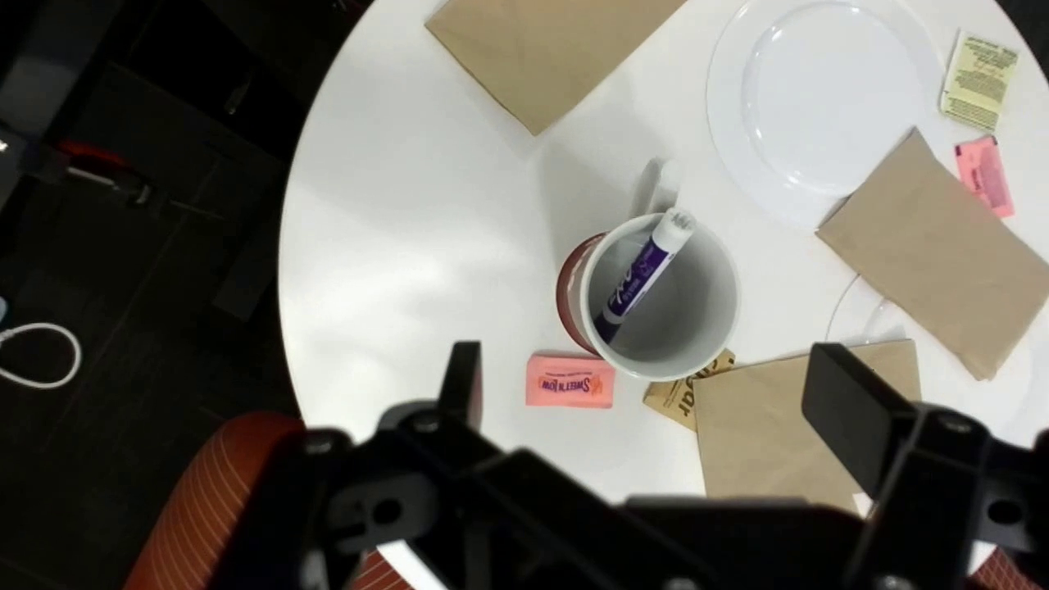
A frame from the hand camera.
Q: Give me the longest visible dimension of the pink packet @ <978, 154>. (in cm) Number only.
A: 5.7
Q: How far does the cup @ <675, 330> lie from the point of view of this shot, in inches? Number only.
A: 15.5
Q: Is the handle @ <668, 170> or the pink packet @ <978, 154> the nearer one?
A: handle
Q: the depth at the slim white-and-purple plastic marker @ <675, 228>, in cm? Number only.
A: 31.9
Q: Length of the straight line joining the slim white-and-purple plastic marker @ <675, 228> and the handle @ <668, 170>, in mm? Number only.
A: 42
